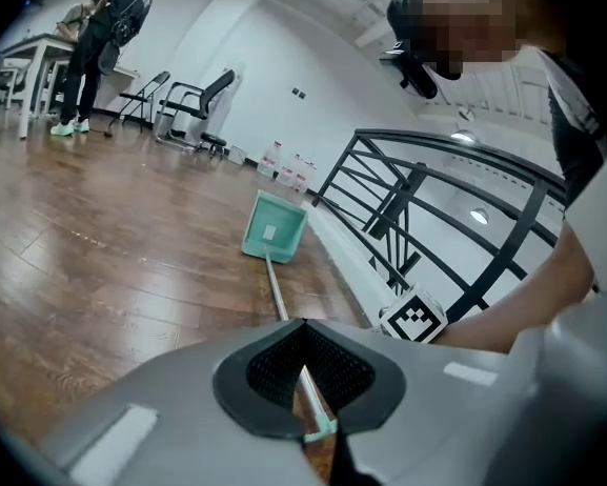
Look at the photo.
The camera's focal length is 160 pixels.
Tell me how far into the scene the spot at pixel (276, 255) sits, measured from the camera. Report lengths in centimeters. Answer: 64.7
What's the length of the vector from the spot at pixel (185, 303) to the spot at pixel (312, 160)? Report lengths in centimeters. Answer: 259.6
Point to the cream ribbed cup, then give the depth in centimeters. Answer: No cream ribbed cup visible
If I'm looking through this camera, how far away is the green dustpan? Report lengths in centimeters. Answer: 67.2
